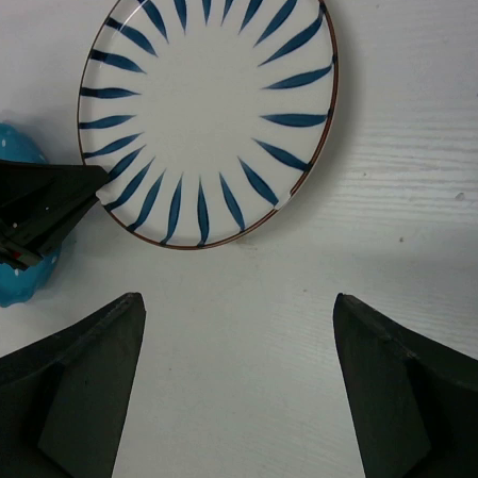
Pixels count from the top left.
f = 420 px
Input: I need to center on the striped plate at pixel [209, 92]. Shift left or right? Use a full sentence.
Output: To line up with the striped plate at pixel [209, 92], the gripper must shift left.
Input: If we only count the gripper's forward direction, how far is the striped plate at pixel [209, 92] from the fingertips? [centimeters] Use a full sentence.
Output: The along-axis distance from the fingertips to the striped plate at pixel [209, 92] works out to 19.1 cm.
